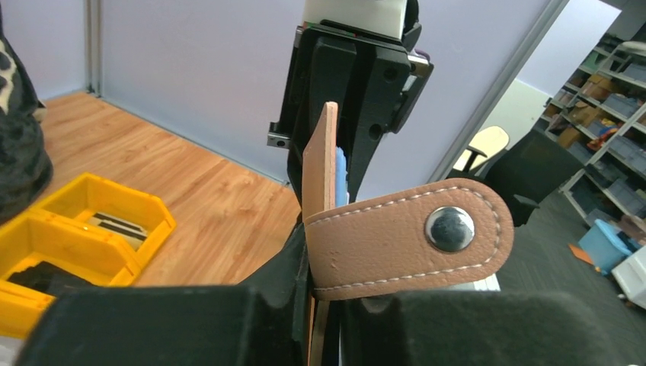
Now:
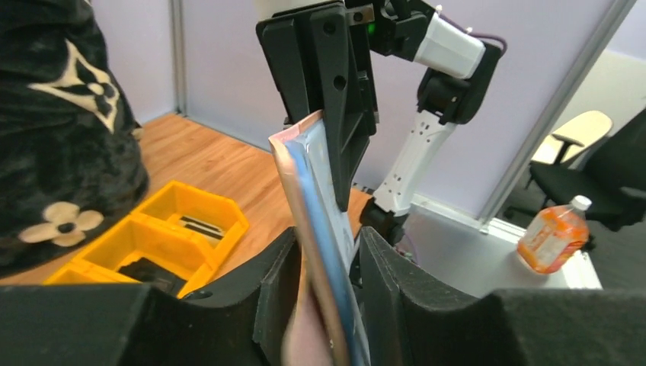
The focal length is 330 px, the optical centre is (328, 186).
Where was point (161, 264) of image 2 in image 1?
[69, 269]
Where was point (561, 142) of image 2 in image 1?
[470, 152]
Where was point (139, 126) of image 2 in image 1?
[41, 106]
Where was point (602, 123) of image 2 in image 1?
[502, 137]
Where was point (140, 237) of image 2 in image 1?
[40, 238]
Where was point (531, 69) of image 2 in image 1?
[456, 89]
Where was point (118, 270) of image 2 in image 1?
[8, 277]
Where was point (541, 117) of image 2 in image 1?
[461, 132]
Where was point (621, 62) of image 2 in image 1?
[519, 86]
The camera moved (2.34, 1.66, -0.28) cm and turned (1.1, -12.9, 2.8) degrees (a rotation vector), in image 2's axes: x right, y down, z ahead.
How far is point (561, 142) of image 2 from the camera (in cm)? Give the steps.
Match in image 1: (470, 152)
Lens distortion: small
With the camera's turn undone = (470, 152) rotated by (-1.1, 12.9, -2.8) degrees = (567, 144)
Parallax in x = 567 - 561 = 6 px, too small to triangulate
Estimated depth: about 229.2 cm
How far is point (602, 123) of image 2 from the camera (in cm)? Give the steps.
Match in image 1: (502, 137)
Lens distortion: small
With the camera's turn undone = (502, 137) rotated by (-1.1, 12.9, -2.8) degrees = (608, 124)
Parallax in x = 608 - 602 = 6 px, too small to triangulate
Estimated depth: about 221.1 cm
